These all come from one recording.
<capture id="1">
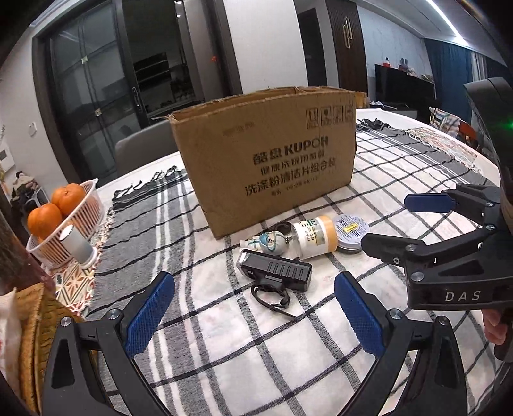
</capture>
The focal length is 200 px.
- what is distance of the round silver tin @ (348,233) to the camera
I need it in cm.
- 19.6cm, roughly.
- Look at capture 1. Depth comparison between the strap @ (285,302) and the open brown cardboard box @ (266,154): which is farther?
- Probably the open brown cardboard box.
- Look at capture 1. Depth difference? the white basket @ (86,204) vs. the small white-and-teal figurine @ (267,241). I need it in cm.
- Around 9.0cm, I think.
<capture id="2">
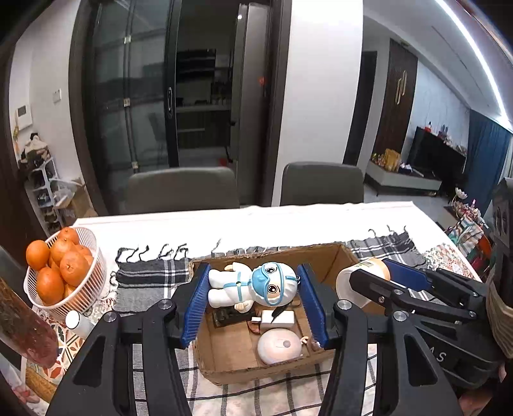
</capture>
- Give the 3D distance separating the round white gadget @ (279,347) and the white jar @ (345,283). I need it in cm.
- Around 17.7cm.
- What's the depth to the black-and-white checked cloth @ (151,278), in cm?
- It's 36.8cm away.
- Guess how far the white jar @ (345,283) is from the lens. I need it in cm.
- Approximately 14.7cm.
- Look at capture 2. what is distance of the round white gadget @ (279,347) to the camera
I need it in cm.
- Depth: 24.8cm.
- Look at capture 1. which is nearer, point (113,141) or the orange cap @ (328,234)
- the orange cap @ (328,234)
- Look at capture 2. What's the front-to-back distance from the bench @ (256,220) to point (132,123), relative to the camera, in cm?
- by 54.3cm
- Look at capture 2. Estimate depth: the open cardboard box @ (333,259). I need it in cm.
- I'd estimate 30.6cm.
